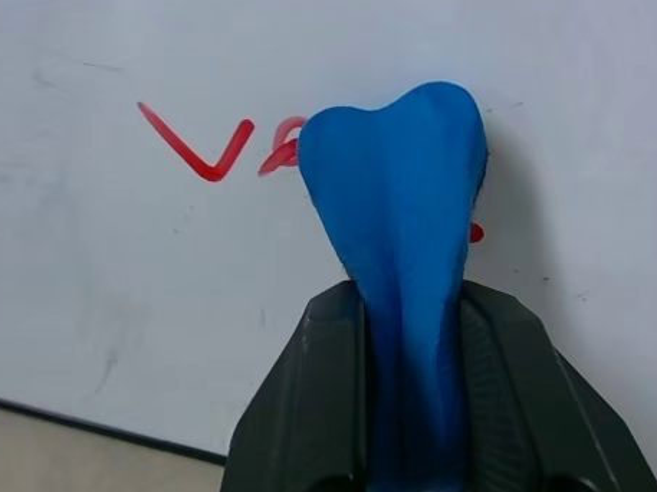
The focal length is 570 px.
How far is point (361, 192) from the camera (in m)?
0.094
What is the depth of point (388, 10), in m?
0.118
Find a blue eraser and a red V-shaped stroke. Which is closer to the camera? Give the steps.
Blue eraser: pixel (394, 174), depth ≈ 9.4 cm
Red V-shaped stroke: pixel (209, 171), depth ≈ 14.6 cm
Depths: 9.4 < 14.6
Answer: blue eraser
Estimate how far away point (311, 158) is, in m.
0.099
